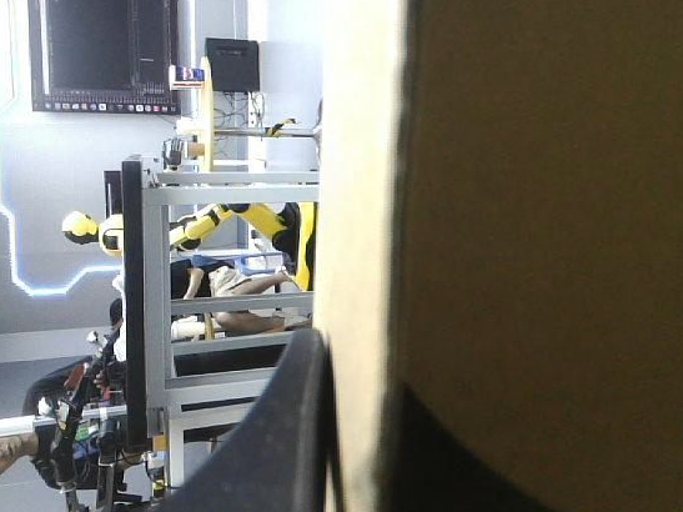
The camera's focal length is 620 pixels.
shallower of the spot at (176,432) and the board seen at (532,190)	the board seen at (532,190)
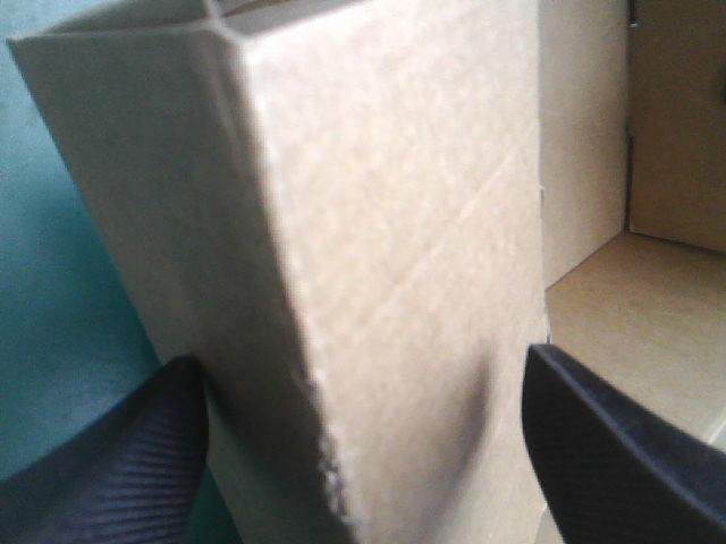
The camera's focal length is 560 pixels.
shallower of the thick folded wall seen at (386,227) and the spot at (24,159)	the thick folded wall seen at (386,227)
